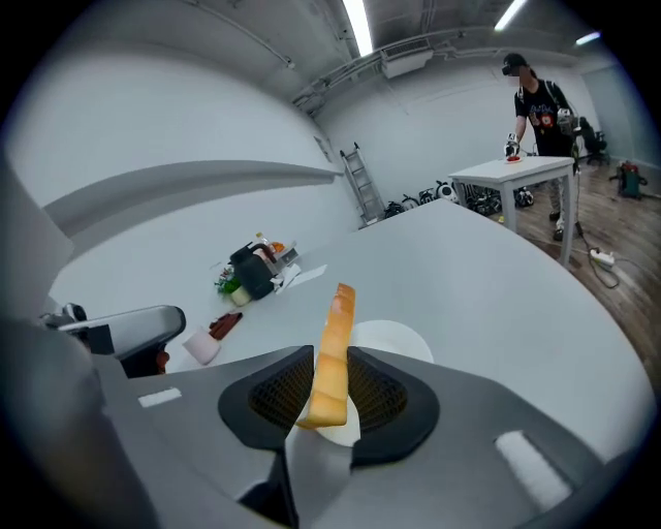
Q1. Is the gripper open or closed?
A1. Mostly closed, around an object

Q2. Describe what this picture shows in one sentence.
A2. A gripper holds a bread-like piece above a white table with several items on it, while a person in a cap and dark T-shirt stands at another white table in the background.

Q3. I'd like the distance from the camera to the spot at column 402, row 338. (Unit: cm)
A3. 16cm.

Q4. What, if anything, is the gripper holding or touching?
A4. It is holding a long, golden-brown piece that looks like bread.

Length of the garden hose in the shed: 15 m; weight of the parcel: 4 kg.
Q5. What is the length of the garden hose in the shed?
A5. The garden hose in the shed is 15 m long.

